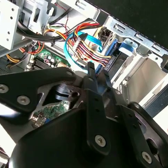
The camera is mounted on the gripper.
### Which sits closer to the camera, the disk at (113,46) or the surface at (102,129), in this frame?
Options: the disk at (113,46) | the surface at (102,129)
the surface at (102,129)

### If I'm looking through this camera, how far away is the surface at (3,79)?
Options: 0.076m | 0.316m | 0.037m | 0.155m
0.076m

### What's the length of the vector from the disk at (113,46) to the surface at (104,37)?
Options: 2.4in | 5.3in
5.3in

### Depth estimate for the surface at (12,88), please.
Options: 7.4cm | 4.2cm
7.4cm

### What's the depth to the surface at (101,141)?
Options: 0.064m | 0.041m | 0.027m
0.064m

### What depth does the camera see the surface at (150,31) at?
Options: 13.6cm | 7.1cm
13.6cm

